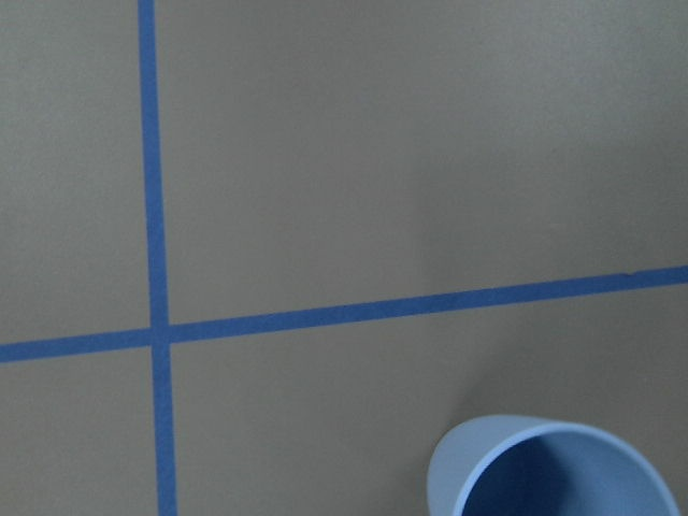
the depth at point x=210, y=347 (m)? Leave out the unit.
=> 0.276
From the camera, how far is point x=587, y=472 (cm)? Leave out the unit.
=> 21.2
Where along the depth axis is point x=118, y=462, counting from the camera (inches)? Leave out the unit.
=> 10.4
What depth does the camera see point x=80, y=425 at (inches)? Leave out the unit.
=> 10.6
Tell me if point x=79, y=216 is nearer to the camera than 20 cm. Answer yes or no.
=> no
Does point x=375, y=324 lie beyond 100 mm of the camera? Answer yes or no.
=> yes
